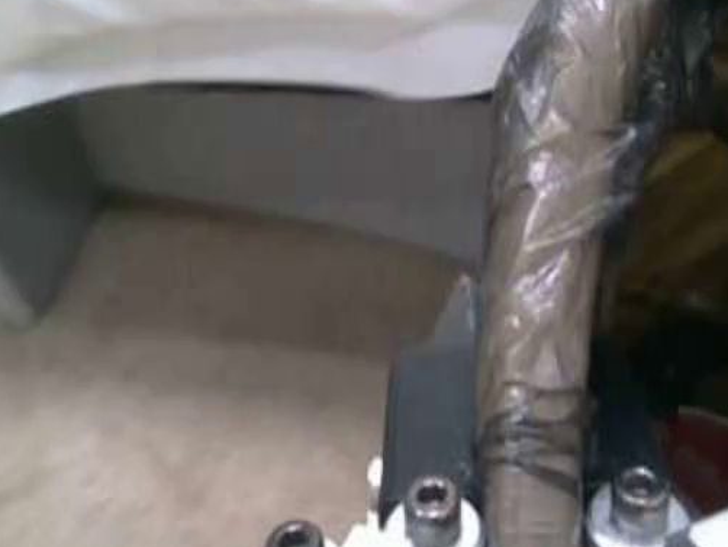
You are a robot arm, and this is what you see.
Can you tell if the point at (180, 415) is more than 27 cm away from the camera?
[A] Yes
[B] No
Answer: A
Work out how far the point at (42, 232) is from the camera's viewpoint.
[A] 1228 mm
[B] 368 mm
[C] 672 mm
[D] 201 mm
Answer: C
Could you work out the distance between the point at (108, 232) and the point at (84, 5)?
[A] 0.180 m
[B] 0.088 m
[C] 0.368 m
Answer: C
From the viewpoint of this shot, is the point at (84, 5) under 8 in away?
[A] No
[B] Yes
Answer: A
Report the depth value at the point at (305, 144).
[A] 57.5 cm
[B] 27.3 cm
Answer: A
